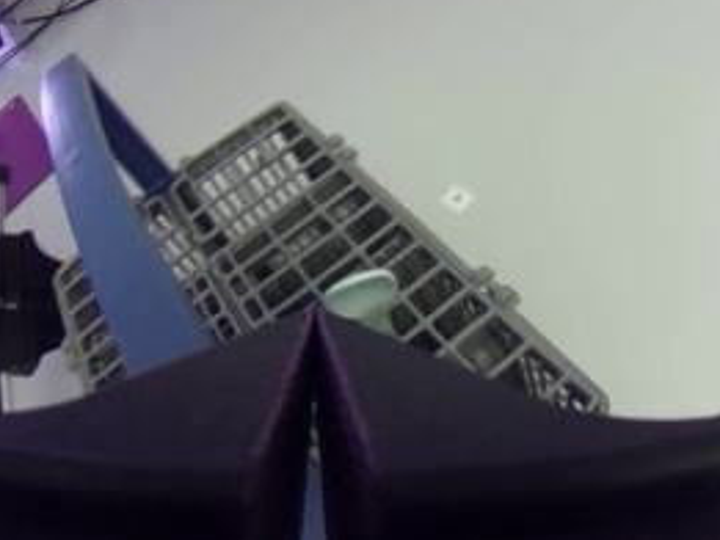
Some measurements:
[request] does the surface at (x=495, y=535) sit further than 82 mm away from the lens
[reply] Nope.
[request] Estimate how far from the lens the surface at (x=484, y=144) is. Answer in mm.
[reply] 399 mm.
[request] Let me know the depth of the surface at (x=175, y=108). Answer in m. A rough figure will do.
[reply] 0.56 m.
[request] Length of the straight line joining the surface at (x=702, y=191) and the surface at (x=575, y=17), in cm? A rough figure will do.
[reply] 19 cm.
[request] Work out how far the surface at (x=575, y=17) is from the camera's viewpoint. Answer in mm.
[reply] 432 mm.
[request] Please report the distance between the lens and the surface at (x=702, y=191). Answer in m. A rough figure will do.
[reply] 0.32 m.
